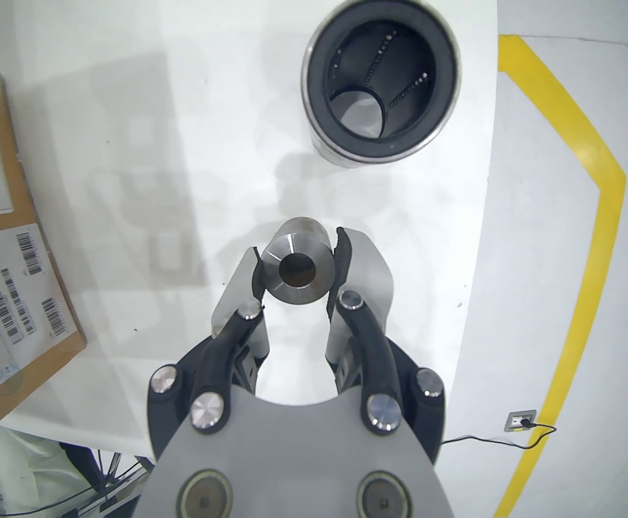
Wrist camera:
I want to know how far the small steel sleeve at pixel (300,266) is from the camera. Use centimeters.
11.4 cm
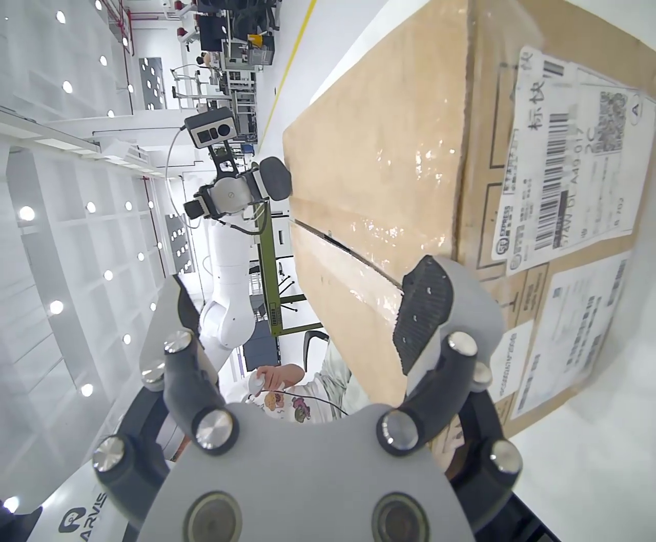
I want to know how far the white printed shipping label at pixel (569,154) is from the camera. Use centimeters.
8.9 cm
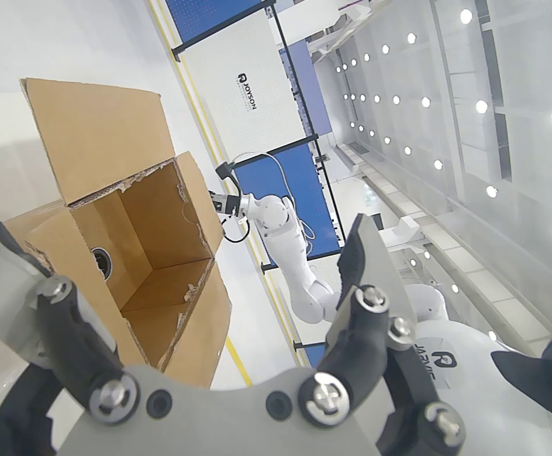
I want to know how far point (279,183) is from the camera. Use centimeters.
335.5 cm
